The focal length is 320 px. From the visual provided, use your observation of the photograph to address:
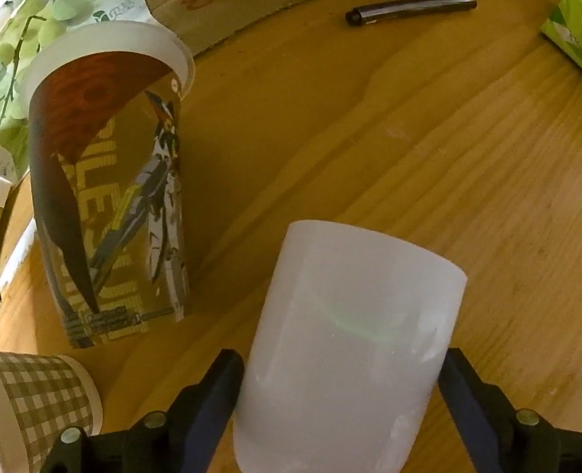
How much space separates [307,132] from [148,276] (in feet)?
0.334

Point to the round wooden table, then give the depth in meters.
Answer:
(494, 214), 0.138 meters

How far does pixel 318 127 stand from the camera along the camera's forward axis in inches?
6.12

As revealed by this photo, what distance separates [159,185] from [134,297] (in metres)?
0.039

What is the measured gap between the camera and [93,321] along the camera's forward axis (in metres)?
0.086

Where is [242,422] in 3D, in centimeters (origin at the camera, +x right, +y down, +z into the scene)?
(-1.8, 5.9, 9.0)

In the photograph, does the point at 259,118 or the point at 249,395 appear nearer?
the point at 249,395

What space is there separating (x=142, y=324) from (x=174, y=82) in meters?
0.094

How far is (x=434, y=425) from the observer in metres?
0.117

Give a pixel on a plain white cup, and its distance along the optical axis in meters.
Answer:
(347, 366), 0.078 meters

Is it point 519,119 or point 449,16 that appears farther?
point 449,16

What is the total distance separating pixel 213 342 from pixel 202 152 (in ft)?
0.303

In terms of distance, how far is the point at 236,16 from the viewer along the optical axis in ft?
0.592

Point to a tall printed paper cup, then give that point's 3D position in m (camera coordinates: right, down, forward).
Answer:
(113, 193), at (-0.057, -0.015, 0.091)

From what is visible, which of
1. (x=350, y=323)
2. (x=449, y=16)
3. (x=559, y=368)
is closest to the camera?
(x=350, y=323)

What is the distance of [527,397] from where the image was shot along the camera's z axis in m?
0.114

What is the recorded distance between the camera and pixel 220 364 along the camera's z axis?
9.8 centimetres

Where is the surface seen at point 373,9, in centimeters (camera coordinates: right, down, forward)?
(4.6, -14.9, 16.4)

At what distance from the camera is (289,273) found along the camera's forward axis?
93 mm

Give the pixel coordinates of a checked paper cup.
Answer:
(19, 413)

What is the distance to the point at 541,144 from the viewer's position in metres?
0.146
